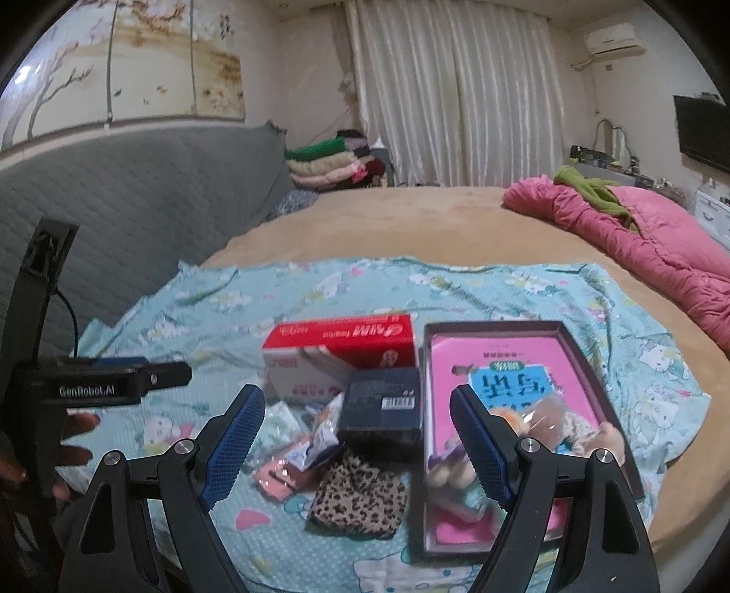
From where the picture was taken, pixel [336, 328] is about 32.8 cm away.
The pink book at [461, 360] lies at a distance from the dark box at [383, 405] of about 15.9 cm.
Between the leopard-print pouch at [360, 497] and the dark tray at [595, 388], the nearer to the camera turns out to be the leopard-print pouch.
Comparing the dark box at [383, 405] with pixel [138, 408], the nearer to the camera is the dark box at [383, 405].
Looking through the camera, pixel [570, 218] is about 74.3 cm away.
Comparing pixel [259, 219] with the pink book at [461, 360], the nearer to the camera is the pink book at [461, 360].
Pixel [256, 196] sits 131.3 cm from the camera.
